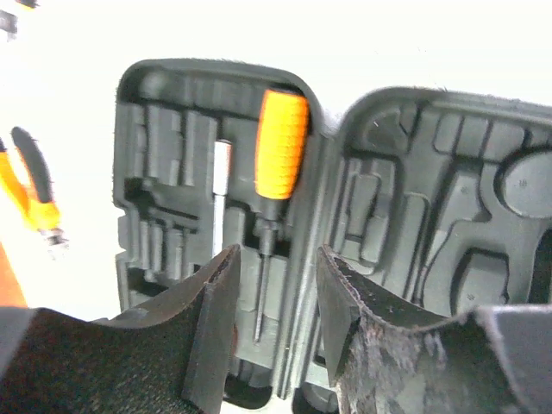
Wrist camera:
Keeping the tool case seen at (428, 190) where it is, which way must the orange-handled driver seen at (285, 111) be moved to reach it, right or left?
right
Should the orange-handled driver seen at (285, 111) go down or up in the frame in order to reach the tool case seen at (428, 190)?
down
